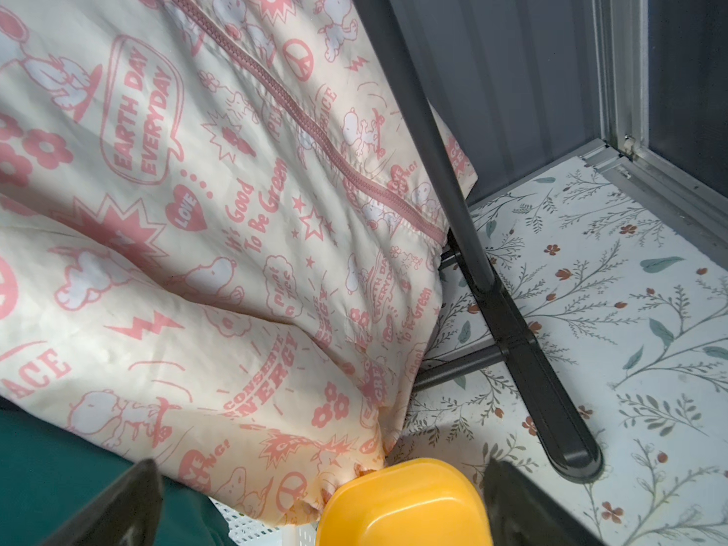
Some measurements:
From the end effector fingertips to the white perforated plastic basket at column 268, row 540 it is 404 millimeters.
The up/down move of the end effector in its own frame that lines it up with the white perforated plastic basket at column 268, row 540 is 356 millimeters down.
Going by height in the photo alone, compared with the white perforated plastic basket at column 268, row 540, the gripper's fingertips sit higher.
